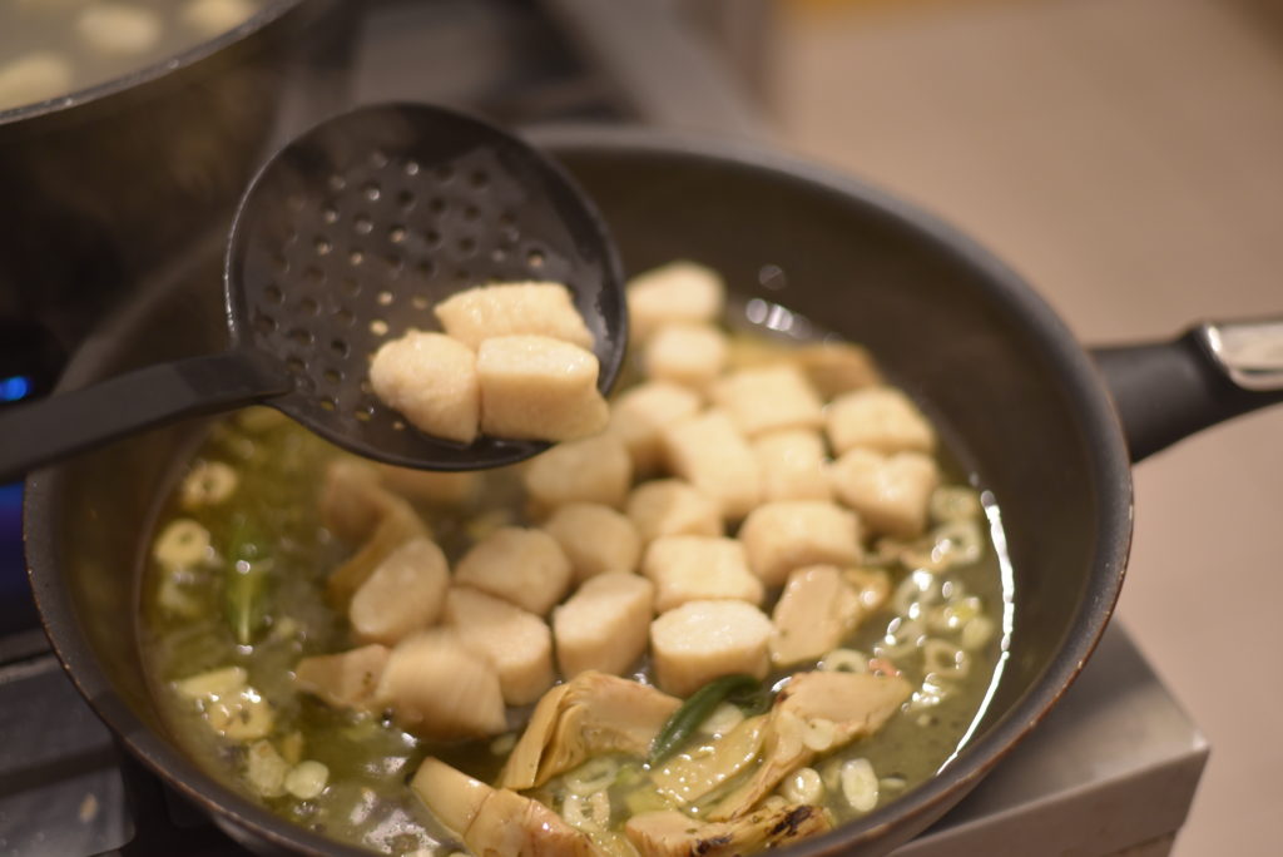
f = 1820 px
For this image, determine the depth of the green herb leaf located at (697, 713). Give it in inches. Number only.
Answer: 18.8
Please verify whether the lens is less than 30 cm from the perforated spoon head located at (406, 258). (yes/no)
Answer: no
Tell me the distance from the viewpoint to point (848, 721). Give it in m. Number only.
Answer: 0.474
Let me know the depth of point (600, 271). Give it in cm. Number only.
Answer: 51.7
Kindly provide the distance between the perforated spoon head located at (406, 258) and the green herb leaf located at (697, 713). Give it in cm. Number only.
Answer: 14.7
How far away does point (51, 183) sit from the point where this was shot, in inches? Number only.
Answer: 18.4
